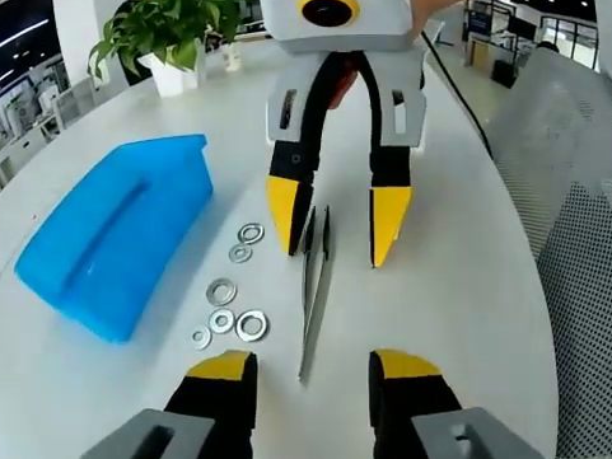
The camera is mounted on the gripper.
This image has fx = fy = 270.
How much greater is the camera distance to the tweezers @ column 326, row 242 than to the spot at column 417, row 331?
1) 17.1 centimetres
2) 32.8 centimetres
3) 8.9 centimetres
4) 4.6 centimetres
4)
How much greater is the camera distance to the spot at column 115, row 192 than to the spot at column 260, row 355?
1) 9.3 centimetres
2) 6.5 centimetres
1)
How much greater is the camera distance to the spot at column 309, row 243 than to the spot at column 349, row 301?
3.2 centimetres.
